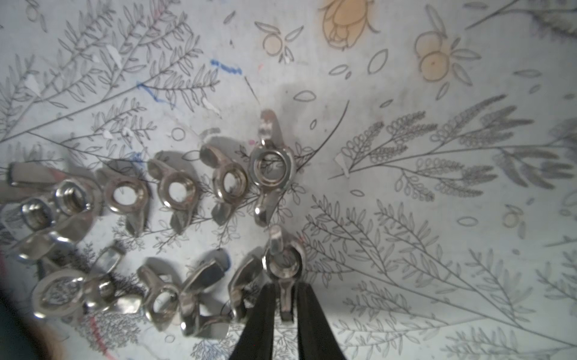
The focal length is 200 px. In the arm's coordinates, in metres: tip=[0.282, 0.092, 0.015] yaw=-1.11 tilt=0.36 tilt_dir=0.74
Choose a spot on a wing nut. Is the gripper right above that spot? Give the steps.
Wing nut: pixel (284, 265)
Spot straight below the gripper: (286, 295)
Offset right in the image ≈ -0.001 m
Offset up in the image ≈ 0.014 m
Image right, in the arm's axes = (cos(yaw), sin(yaw)) = (cos(-1.11), sin(-1.11)) = (0.445, -0.896)
Image up, in the arm's axes = (-sin(yaw), cos(yaw)) = (0.896, 0.445)
Move = offset right × image right + offset up × image up = -0.001 × (0.445, -0.896) + 0.014 × (0.896, 0.445) = (0.012, 0.007) m
Target = tip + move = (0.282, 0.092) + (0.012, 0.007) = (0.294, 0.099) m
Distance to move = √(0.012² + 0.007²) = 0.014 m
Lined up (within 0.02 m)? 0.014 < 0.02, so yes
